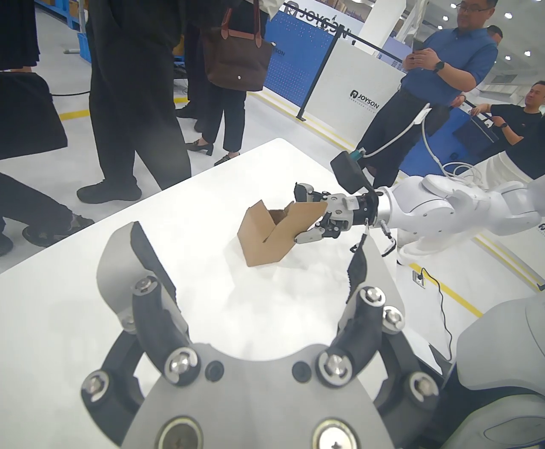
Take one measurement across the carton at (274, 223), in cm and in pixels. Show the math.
True span ≈ 10.0 cm
Edges: (254, 204), (294, 241)
Span in pixels = sqrt((294 - 254)^2 + (241 - 204)^2) = 54 px
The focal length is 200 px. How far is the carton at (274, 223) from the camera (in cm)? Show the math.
Depth = focal length * true span / span in pixels = 200 * 10.0 / 54 = 37.0 cm
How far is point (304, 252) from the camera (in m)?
0.485
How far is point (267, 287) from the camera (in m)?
0.386
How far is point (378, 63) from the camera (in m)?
2.379
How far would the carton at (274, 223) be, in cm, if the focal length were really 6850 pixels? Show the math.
Depth = focal length * true span / span in pixels = 6850 * 10.0 / 54 = 1268.5 cm
